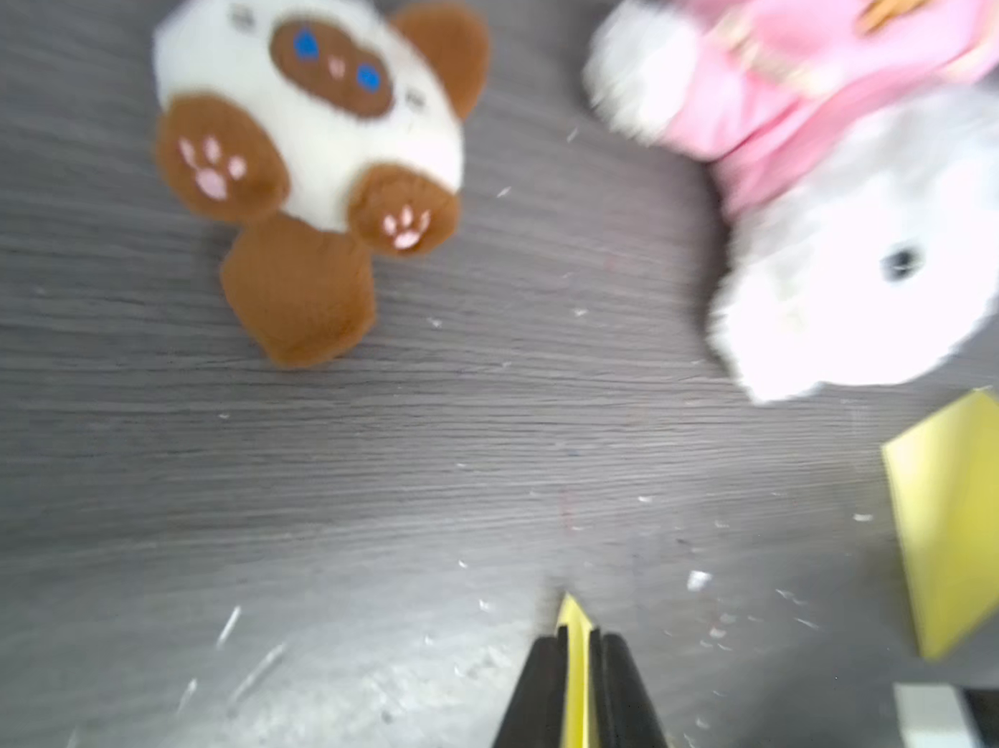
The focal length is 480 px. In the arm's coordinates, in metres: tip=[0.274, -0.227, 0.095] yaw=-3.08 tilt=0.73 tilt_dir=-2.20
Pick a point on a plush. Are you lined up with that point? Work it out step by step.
Plush: pixel (315, 97)
Where the gripper would land, going straight down: (445, 569)
Gap right in the picture ≈ -0.047 m
Gap up in the picture ≈ 0.123 m
Picture right, in the arm's axes = (cos(yaw), sin(yaw)) = (cos(-3.08), sin(-3.08)) = (-0.998, -0.062)
Picture up, in the arm's axes = (-sin(yaw), cos(yaw)) = (0.062, -0.998)
Move = gap right · picture right + gap up · picture up = -0.047 · (-0.998, -0.062) + 0.123 · (0.062, -0.998) = (0.055, -0.120) m
Target = tip + move = (0.274, -0.227) + (0.055, -0.120) = (0.329, -0.347) m
Length of the move = √(0.055² + (-0.120)²) = 0.132 m
Lined up (within 0.02 m)? 0.132 ≥ 0.02, so no
